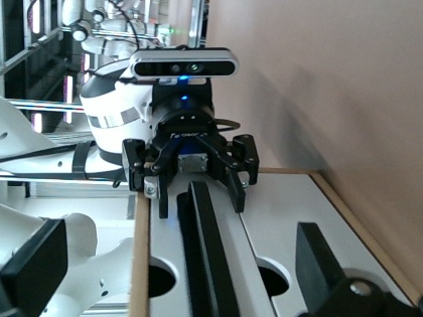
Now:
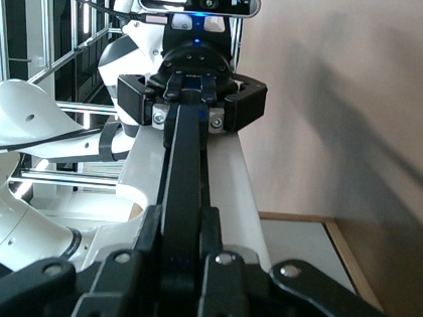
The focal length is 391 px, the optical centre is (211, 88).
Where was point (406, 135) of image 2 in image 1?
[383, 85]
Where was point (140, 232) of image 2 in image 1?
on the gripper
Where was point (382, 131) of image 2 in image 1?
[361, 87]
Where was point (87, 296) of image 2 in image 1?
on the gripper
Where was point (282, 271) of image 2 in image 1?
on the gripper
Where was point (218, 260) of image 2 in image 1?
on the gripper
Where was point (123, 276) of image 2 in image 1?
on the gripper
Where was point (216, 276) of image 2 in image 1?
on the gripper
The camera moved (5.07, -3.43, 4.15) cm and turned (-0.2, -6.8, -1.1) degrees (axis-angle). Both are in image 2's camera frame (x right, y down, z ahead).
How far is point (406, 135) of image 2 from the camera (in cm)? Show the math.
Match in image 1: (383, 85)
Lens distortion: small
With the camera's turn undone = (383, 85) rotated by (0.2, 6.8, 1.1) degrees = (442, 87)
Shift in y = 87 - 135 = -48 px
Pixels from centre = 87 - 88 = -1 px
Depth = (focal length * move down - pixels from centre * move ahead) / shift = (391 * (-3.43) - (-1) * 4.15) / (-48) = (-1341.13 - (-4.15)) / (-48) = -1336.98 / (-48) = 27.9 cm
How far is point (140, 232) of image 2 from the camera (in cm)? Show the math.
Match in image 1: it moves with the camera, so can't triangulate
Depth: about 13.7 cm
